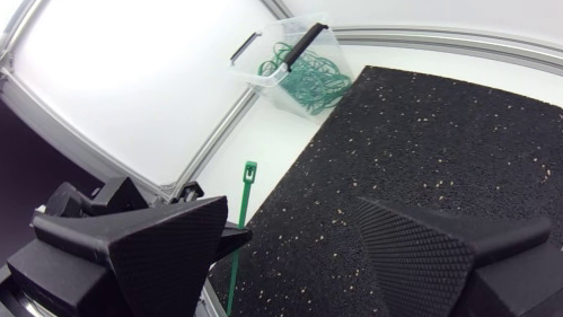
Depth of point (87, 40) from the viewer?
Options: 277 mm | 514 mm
514 mm
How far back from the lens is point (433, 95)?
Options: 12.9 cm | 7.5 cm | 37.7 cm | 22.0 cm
37.7 cm
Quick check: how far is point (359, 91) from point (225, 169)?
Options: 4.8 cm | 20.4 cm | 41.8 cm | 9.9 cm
41.8 cm
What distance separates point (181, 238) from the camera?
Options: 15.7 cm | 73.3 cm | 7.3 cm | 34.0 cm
7.3 cm
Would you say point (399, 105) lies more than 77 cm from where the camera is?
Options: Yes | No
No
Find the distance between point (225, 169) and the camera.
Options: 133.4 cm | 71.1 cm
71.1 cm
